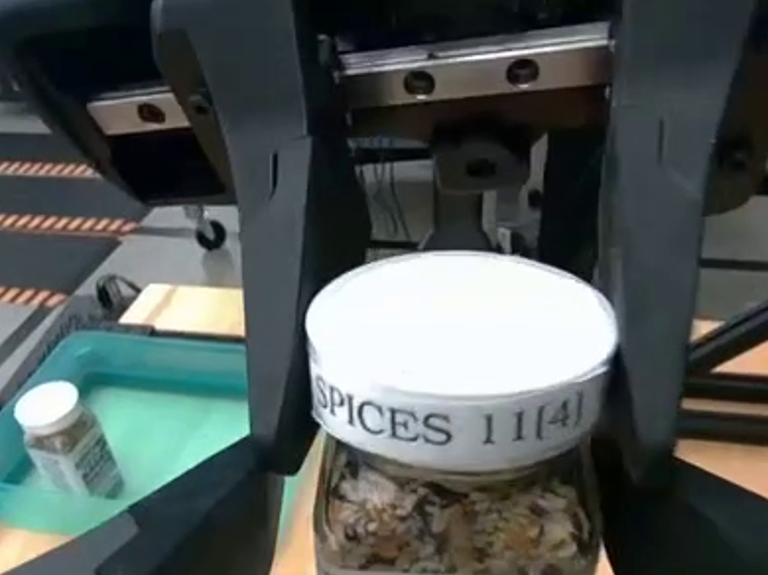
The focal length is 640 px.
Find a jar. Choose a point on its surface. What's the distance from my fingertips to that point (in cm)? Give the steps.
Where the fingertips would meet: pixel (434, 468), depth ≈ 11.0 cm
Jar: pixel (65, 442), depth ≈ 47.5 cm
Forward = object depth − fingertip depth = 47.5 − 11.0 = 36.5 cm
Right of the fingertips ≈ -24.1 cm
Down from the fingertips ≈ 4.5 cm
Total distance = √(forward² + right² + down²) = √(36.5² + (-24.1)² + 4.5²) = 44.0 cm
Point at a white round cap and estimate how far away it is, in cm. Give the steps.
Location: (463, 337)
Opposite edges: (310, 361), (609, 361)
Apparent span = 609 − 310 = 299 px
Actual span ≈ 3.7 cm
Depth = focal length × actual span ÷ apparent span = 640 × 3.7 ÷ 299 = 7.9 cm
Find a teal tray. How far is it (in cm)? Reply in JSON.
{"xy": [162, 386], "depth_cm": 63.7}
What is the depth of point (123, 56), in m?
0.141
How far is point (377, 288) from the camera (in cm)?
9.2
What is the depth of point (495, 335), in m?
0.081
